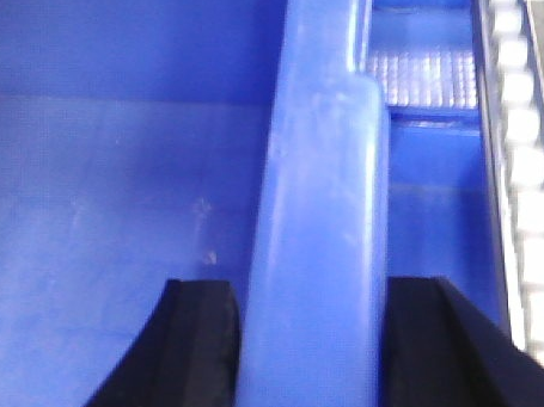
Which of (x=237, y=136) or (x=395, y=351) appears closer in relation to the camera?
(x=395, y=351)

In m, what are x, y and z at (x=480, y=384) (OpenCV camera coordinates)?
(0.028, 0.024, 0.081)

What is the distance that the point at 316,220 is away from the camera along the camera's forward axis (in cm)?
10.8

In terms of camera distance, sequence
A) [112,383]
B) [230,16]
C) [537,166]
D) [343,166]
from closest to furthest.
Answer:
[112,383] → [343,166] → [230,16] → [537,166]

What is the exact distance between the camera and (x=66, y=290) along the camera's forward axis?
0.928 feet

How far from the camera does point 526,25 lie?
18.02 inches

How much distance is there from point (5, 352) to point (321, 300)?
0.219 meters

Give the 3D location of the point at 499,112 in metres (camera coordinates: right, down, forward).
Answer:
(0.164, -0.066, 0.419)

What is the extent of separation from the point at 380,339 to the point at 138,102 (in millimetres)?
255

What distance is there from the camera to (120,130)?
1.042 ft

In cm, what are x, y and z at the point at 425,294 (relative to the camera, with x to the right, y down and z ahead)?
(2.7, 1.6, 10.5)

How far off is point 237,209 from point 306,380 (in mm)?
202

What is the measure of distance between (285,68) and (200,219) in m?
0.175

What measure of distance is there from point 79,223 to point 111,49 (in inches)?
3.42

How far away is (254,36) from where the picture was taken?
0.863 ft

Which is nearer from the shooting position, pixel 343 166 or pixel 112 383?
pixel 112 383

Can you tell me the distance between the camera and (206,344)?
95 mm

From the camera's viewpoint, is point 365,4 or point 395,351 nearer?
point 395,351

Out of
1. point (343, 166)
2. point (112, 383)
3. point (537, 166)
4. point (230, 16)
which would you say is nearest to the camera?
point (112, 383)

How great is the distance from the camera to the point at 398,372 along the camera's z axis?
0.294 feet

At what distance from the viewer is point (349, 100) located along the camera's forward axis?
0.118 metres

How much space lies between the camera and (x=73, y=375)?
26.6 centimetres

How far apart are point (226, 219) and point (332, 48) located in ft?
0.573
